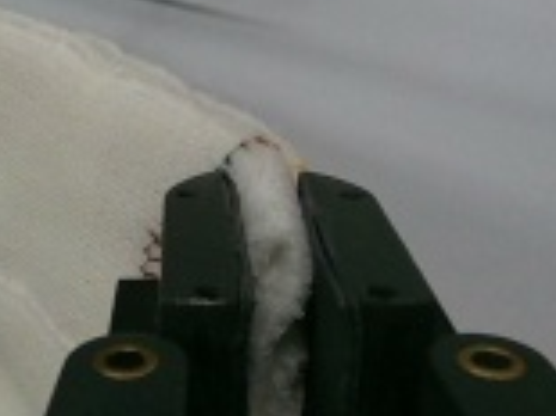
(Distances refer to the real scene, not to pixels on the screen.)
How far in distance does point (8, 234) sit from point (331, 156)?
0.097m

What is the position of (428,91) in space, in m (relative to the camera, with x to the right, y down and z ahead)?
(0.041, -0.033, 0.222)

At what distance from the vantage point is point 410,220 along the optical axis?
0.645ft

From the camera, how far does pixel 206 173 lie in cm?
10.6

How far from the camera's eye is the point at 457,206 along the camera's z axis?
19.6 cm

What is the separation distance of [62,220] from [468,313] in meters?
0.093

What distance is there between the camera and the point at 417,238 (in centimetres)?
19.3

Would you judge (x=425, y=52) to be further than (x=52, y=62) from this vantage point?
Yes

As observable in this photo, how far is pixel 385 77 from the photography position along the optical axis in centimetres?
22.9

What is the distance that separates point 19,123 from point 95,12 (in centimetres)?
15.1

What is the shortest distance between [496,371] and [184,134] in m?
0.059

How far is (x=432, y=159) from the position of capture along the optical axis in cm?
20.7

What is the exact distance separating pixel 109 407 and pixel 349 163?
156 millimetres

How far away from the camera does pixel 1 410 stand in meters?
0.172

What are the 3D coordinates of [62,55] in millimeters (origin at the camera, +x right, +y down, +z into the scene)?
(-39, -28, 138)

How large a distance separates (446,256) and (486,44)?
0.241 ft

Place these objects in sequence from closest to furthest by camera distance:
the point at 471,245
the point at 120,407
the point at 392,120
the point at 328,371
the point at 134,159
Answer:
the point at 120,407 < the point at 328,371 < the point at 134,159 < the point at 471,245 < the point at 392,120

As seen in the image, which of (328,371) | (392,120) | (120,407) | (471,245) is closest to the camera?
(120,407)

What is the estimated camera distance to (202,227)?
89 mm

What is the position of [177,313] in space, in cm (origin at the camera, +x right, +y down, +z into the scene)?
(-1.0, 1.0, 7.5)

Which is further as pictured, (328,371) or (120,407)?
(328,371)

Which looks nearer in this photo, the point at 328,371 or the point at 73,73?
the point at 328,371

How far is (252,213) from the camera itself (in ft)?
0.319
